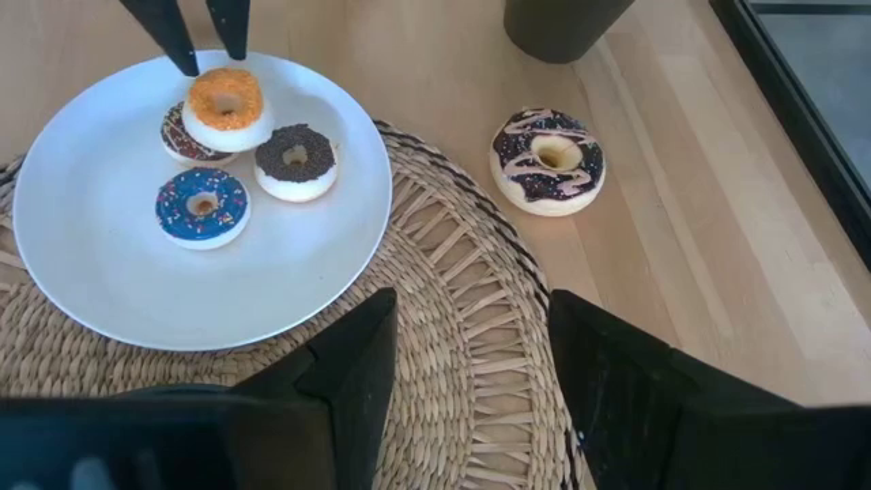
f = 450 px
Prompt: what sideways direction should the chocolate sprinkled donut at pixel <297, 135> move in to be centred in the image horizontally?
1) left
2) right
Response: 2

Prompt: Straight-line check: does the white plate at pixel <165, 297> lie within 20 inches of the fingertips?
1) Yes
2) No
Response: 1

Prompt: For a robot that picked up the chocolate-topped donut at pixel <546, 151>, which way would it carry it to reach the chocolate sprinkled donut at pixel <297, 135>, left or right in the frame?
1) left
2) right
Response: 1

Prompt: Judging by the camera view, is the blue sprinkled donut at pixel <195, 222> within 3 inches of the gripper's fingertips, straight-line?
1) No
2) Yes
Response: 1

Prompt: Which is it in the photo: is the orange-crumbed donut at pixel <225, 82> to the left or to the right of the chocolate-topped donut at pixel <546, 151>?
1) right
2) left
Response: 2

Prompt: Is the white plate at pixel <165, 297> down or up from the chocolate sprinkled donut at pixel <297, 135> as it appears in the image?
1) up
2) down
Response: 2

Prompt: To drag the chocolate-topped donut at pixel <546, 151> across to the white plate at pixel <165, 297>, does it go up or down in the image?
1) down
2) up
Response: 1

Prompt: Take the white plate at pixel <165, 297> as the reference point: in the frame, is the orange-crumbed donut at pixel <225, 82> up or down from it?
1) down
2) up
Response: 2

